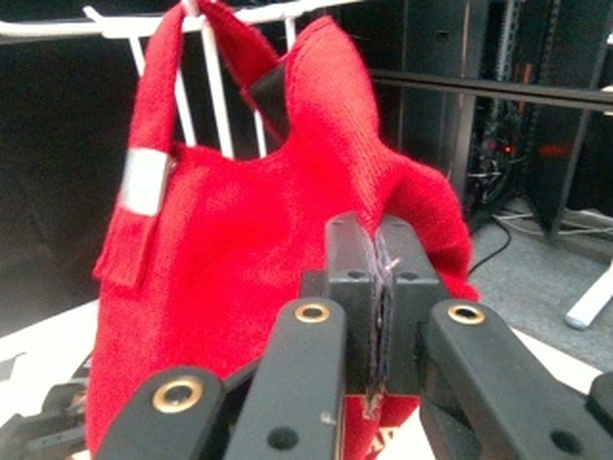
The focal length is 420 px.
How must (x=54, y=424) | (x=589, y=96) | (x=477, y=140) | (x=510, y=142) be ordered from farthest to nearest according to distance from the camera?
(x=510, y=142)
(x=477, y=140)
(x=589, y=96)
(x=54, y=424)

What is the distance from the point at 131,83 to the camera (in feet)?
3.963

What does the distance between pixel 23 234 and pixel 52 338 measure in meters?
0.745

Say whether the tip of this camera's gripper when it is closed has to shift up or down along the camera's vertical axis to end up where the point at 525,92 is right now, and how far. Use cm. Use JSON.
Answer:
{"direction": "up", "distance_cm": 35.1}

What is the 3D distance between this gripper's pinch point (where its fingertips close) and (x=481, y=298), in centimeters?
158.1

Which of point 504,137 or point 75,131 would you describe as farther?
point 504,137

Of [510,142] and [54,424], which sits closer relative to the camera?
[54,424]

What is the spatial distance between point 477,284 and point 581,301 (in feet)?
1.153

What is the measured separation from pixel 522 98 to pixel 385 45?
2.000 ft

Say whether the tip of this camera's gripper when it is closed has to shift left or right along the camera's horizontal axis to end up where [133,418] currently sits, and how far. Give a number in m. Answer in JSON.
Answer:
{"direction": "left", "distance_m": 0.035}

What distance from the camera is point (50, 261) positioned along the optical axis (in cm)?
126.9

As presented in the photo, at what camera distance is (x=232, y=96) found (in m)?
1.418

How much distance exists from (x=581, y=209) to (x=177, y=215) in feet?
7.507

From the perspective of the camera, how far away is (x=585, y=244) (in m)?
1.778

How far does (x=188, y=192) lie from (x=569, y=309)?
5.397 feet

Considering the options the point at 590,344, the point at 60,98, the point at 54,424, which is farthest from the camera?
the point at 590,344

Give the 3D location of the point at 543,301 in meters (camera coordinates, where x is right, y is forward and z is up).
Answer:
(0.869, 1.488, -0.264)

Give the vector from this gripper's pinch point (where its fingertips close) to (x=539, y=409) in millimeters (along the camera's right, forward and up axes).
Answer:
(15, -62, -16)

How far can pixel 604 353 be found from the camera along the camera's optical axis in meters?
1.254

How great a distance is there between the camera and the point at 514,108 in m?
1.858

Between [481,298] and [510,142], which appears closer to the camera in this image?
[481,298]

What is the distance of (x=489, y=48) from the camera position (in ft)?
5.754

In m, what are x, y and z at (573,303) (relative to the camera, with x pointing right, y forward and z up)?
(0.967, 1.459, -0.267)

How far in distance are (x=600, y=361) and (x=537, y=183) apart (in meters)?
0.879

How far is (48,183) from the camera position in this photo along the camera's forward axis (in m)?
1.182

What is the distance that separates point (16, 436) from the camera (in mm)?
327

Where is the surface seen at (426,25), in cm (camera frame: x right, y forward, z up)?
(42.5, 145.1, 72.2)
